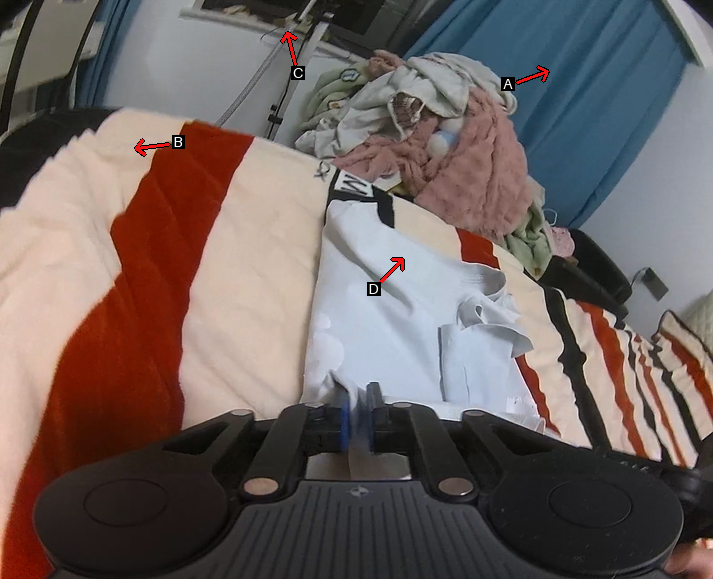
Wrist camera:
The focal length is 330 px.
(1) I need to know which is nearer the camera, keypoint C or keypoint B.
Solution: keypoint B
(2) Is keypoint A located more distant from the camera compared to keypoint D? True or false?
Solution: true
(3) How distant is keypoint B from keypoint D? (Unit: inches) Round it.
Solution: 12 in
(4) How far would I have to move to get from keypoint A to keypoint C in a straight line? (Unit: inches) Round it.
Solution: 48 in
